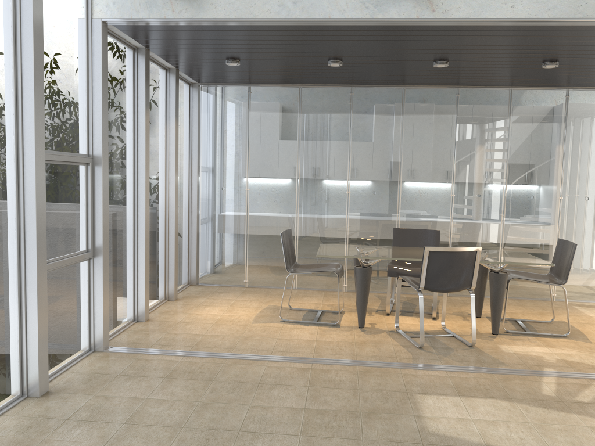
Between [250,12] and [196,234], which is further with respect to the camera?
[196,234]

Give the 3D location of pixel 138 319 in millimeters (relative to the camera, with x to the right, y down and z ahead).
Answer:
(-1610, 971, 5202)

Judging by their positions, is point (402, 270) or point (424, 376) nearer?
point (424, 376)

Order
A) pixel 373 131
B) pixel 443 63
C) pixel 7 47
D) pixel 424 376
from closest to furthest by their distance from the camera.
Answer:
pixel 7 47 → pixel 424 376 → pixel 443 63 → pixel 373 131

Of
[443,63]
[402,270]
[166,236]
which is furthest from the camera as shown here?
[166,236]

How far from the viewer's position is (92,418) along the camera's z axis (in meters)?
3.11

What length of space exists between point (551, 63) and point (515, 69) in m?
0.46

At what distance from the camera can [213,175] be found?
690cm

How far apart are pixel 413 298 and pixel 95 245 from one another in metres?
3.98

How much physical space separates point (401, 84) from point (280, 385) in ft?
14.0

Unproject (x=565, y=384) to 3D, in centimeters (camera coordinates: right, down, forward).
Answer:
(200, 120, 385)

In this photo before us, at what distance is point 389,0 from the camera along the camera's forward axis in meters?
3.87

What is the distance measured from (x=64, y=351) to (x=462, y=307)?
4.36m

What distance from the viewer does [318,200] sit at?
268 inches

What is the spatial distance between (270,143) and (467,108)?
255 cm

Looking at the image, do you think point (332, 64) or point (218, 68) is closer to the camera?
point (332, 64)

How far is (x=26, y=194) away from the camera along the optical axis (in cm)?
328

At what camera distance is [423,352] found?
177 inches

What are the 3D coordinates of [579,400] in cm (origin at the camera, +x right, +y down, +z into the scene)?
(195, 123, 357)

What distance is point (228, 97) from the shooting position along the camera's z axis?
6779mm

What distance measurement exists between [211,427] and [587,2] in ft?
12.8

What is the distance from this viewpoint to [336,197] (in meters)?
6.75

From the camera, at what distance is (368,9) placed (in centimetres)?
388
